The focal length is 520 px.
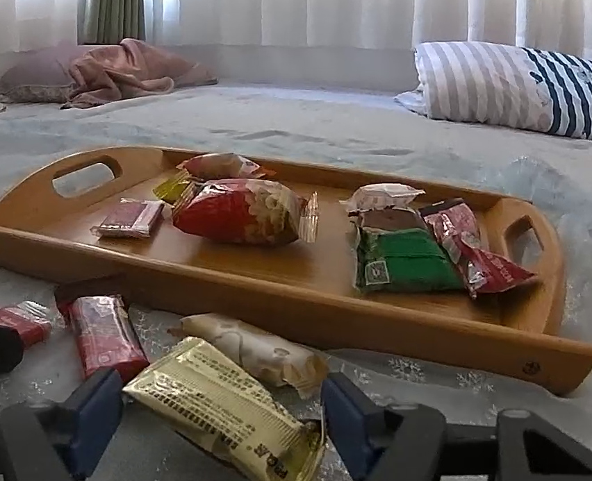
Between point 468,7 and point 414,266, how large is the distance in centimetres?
154.4

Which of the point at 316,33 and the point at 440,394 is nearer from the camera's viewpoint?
the point at 440,394

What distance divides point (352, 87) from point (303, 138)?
1.09m

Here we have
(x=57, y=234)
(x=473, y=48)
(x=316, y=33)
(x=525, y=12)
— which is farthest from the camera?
(x=316, y=33)

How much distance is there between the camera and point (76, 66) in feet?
3.83

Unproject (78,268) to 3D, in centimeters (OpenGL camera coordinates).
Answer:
(-11.7, -1.5, -26.1)

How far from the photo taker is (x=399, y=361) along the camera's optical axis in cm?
21.8

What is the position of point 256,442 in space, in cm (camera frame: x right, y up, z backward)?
(-0.9, -5.3, -12.9)

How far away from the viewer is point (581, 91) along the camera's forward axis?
3.787ft

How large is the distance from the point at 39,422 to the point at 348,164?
0.54m

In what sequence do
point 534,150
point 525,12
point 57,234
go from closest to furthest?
point 57,234
point 534,150
point 525,12

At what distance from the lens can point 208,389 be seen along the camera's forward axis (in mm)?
142

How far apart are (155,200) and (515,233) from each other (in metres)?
0.28

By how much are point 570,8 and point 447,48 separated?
0.59 meters

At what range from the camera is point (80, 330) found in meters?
0.20

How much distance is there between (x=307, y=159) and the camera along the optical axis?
0.59 m

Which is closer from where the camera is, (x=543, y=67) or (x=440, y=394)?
(x=440, y=394)

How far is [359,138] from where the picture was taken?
78.1cm

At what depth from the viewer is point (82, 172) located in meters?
0.44

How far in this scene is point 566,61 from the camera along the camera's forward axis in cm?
127.6

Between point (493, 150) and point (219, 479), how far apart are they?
0.80 metres

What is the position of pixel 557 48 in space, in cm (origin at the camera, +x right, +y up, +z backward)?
(88.8, 63.0, -148.5)
